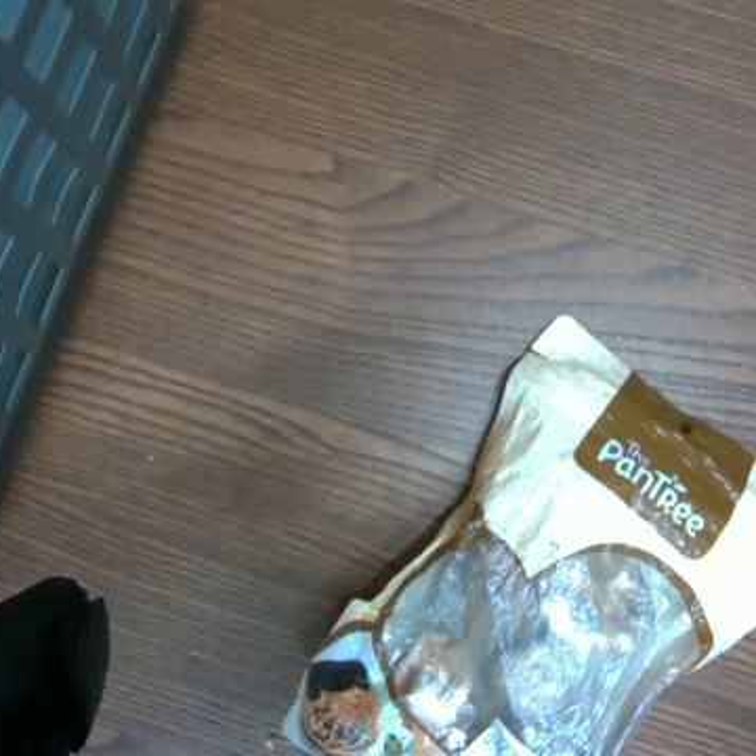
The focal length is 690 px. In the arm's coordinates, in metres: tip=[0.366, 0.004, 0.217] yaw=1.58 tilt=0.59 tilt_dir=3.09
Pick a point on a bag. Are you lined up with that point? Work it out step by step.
Bag: at (633, 549)
Spot straight below the gripper: (399, 514)
Gap right in the picture ≈ 0.098 m
Gap up in the picture ≈ -0.011 m
Picture right, in the arm's axes = (cos(yaw), sin(yaw)) = (cos(1.58), sin(1.58)) = (-0.009, 1.000)
Picture up, in the arm's axes = (-sin(yaw), cos(yaw)) = (-1.000, -0.009)
Move = gap right × picture right + gap up × picture up = 0.098 × (-0.009, 1.000) + (-0.011) × (-1.000, -0.009) = (0.010, 0.098) m
Goal = tip + move = (0.366, 0.004) + (0.010, 0.098) = (0.376, 0.102) m
Distance to move = √(0.010² + 0.098²) = 0.099 m
Lined up (within 0.02 m)? 0.099 ≥ 0.02, so no
